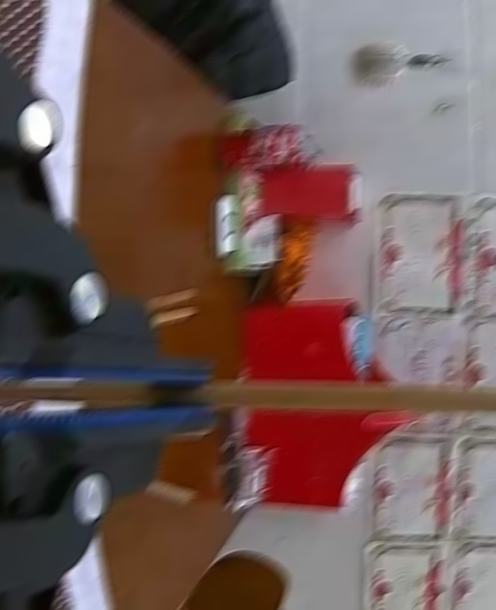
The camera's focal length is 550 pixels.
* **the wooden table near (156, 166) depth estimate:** 73 centimeters.
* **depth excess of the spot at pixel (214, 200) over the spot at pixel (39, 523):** 87 centimeters.
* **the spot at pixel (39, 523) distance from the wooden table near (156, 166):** 70 centimeters.
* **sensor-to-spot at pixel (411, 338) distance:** 119 centimeters.
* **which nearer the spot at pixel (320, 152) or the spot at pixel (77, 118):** The spot at pixel (77, 118).
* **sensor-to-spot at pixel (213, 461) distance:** 94 centimeters.
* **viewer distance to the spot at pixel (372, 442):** 101 centimeters.
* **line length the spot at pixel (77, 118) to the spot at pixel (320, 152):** 78 centimeters.
